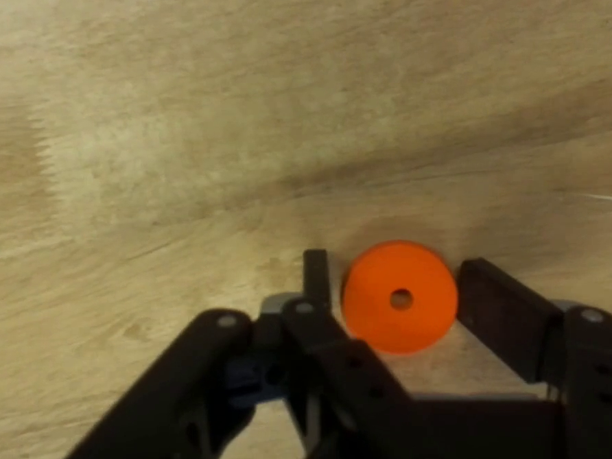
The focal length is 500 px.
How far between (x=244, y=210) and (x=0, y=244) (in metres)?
0.090

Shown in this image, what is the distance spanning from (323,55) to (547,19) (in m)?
0.071

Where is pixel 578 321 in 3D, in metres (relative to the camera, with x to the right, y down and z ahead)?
(0.063, 0.021, 0.117)

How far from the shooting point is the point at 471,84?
162 millimetres

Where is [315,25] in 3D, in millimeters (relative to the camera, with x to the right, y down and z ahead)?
(3, -67, 164)

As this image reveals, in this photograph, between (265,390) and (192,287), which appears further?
(192,287)

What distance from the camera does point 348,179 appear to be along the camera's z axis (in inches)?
6.60

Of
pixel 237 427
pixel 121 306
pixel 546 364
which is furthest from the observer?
pixel 121 306

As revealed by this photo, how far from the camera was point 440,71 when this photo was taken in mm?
162

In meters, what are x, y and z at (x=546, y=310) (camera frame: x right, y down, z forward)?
(0.058, 0.020, 0.123)

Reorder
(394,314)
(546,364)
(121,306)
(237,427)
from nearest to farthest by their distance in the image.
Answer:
(546,364) < (237,427) < (394,314) < (121,306)

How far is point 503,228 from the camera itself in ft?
0.541

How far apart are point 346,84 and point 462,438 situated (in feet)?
0.381

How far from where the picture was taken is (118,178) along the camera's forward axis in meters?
0.174

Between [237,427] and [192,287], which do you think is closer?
[237,427]

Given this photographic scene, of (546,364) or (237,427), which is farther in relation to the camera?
(237,427)

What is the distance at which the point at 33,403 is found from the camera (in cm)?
18.4

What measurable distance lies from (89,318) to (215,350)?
0.094 meters

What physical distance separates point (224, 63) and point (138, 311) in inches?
3.58

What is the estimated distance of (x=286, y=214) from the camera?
0.171 metres

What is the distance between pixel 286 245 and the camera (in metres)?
0.172

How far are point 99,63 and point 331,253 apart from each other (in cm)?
10.3

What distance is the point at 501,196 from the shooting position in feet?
0.538
